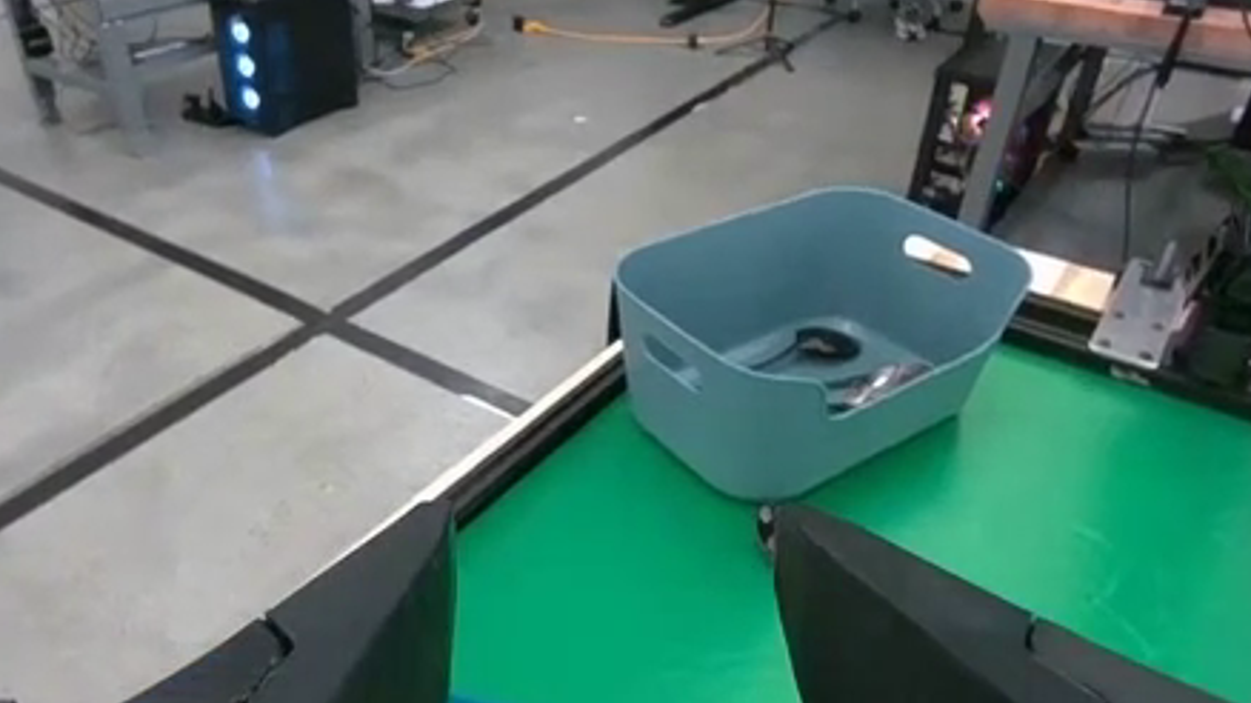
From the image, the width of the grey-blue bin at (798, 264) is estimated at 11.5 inches.
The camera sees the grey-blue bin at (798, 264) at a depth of 29.5 inches.
